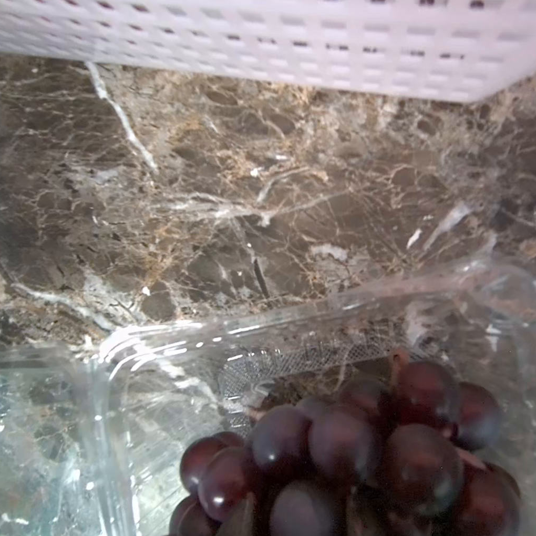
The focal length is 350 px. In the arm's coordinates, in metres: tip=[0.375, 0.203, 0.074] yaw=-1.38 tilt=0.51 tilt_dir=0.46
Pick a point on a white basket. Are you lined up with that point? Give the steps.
White basket: pixel (445, 42)
Going straight down, the gripper lands at: (297, 513)
Offset right in the image ≈ 0.038 m
Offset up in the image ≈ 0.117 m
Image right, in the arm's axes = (cos(yaw), sin(yaw)) = (cos(-1.38), sin(-1.38)) = (0.190, -0.982)
Image up, in the arm's axes = (-sin(yaw), cos(yaw)) = (0.982, 0.190)
Move = offset right * image right + offset up * image up = 0.038 * (0.190, -0.982) + 0.117 * (0.982, 0.190) = (0.122, -0.015) m
Target = tip + move = (0.375, 0.203) + (0.122, -0.015) = (0.497, 0.188) m
Distance to move = sqrt(0.122^2 + (-0.015)^2) = 0.123 m
Lined up (within 0.02 m)? 0.123 >= 0.02, so no
